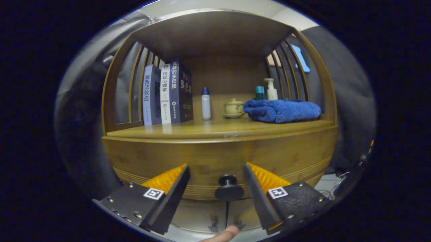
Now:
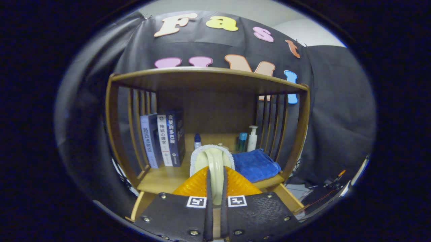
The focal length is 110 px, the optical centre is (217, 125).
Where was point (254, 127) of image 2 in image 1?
[271, 80]
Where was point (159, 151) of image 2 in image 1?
[159, 106]
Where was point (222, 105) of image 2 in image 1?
[231, 66]
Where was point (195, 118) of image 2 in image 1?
[204, 79]
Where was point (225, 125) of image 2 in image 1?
[237, 85]
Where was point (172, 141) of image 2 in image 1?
[173, 86]
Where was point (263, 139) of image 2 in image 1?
[285, 95]
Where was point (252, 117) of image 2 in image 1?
[266, 77]
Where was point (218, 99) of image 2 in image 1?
[226, 61]
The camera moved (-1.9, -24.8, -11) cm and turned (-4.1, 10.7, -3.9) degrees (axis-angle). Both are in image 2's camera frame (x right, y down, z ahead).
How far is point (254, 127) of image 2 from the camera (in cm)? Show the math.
Same point in image 1: (271, 80)
Lens distortion: too large to triangulate
Estimated depth ~ 52.3 cm
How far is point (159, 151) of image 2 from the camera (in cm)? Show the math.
Same point in image 1: (159, 106)
Lens distortion: too large to triangulate
Estimated depth ~ 41.6 cm
